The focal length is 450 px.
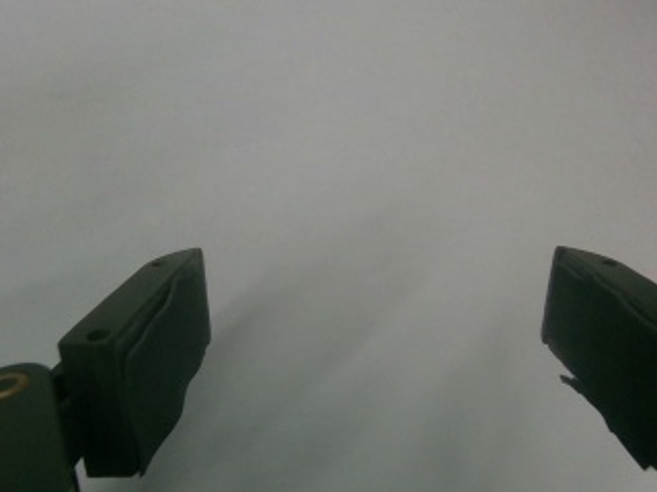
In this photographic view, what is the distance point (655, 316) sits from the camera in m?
0.07

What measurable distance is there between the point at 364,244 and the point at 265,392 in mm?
55

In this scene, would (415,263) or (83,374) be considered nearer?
(83,374)

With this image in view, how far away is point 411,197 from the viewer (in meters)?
0.16

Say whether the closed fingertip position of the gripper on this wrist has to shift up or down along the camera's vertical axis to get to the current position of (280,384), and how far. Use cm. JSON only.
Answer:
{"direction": "down", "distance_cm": 3.1}

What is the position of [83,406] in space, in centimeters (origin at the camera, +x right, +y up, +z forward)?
(-3.5, -2.3, 6.4)

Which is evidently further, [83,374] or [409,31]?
[409,31]

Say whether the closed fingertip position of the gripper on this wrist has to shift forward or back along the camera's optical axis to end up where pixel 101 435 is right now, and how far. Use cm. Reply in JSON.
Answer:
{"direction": "back", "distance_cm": 4.8}

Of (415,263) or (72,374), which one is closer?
(72,374)

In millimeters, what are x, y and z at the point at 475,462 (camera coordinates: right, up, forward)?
(43, -64, 130)

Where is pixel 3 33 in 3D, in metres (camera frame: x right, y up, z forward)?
(-0.105, 0.068, 0.143)

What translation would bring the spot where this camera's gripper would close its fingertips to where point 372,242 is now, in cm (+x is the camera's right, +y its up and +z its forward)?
(0.4, 0.9, 3.5)

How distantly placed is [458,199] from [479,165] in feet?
0.06

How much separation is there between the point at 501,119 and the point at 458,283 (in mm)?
77

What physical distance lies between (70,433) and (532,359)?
0.13 meters

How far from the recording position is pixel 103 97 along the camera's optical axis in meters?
0.14

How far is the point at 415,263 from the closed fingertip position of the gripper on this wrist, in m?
0.04

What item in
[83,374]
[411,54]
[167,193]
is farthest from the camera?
[411,54]

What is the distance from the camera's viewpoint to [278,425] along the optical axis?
121 millimetres

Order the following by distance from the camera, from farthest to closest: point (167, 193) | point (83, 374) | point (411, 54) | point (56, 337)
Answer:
point (411, 54)
point (167, 193)
point (56, 337)
point (83, 374)

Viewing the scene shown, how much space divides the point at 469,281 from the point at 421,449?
56 mm

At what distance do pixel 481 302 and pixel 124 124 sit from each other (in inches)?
5.14

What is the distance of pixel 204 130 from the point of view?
148mm

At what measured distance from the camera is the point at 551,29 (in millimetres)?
211

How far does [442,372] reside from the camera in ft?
0.45

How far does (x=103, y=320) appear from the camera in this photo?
0.07 metres

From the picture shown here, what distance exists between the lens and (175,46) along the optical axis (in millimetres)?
157
